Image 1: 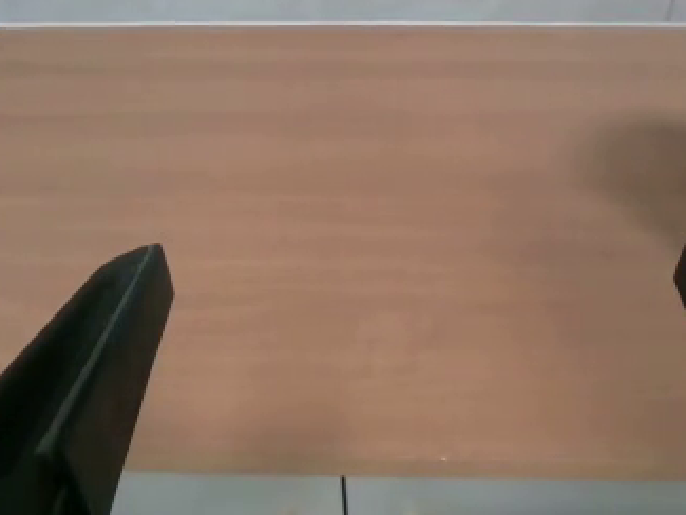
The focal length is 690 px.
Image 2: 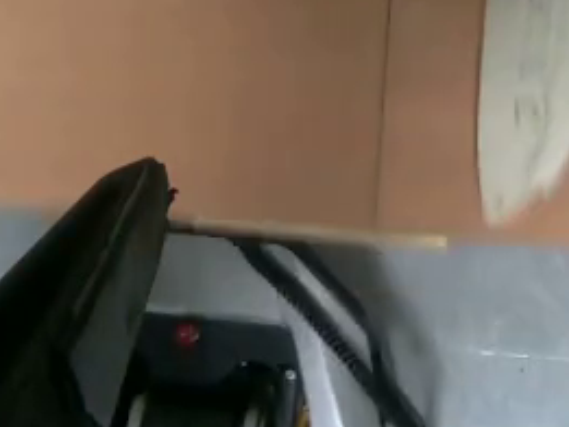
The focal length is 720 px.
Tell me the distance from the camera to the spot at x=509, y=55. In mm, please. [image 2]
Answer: 240
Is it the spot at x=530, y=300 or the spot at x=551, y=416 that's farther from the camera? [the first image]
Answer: spot at x=530, y=300
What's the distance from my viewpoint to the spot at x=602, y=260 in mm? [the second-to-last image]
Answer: 419
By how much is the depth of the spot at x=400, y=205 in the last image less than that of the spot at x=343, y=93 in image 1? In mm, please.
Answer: 328
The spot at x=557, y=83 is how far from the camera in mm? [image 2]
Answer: 236
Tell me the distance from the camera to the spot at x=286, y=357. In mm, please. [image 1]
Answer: 360
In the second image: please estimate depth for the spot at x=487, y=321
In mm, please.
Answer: 962
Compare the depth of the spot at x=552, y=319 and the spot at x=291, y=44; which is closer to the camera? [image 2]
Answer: spot at x=291, y=44
